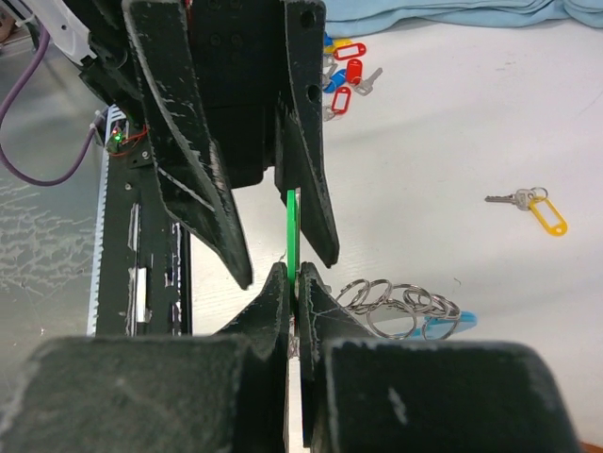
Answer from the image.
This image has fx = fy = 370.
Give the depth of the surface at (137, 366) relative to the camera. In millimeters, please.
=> It's roughly 33 mm from the lens.
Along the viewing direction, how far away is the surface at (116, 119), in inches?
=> It's about 23.3 in away.
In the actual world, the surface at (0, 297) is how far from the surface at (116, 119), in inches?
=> I'd say 12.1 in.
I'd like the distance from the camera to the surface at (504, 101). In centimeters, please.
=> I'd say 46.5 cm.
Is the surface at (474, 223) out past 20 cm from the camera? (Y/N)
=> Y
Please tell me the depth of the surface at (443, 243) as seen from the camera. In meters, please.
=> 0.412 m, roughly.
